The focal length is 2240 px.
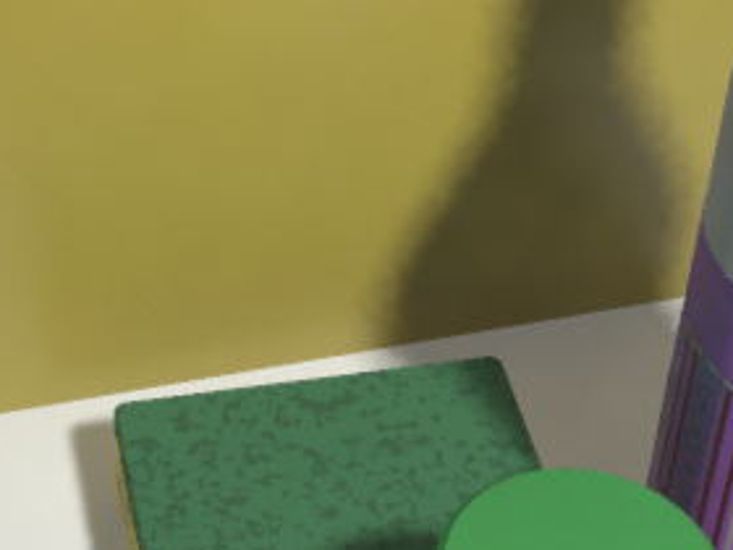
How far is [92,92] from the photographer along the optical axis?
590mm

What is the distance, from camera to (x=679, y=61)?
0.643 m

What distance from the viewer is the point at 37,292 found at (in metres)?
0.632

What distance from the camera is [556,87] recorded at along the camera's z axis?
63.6 centimetres
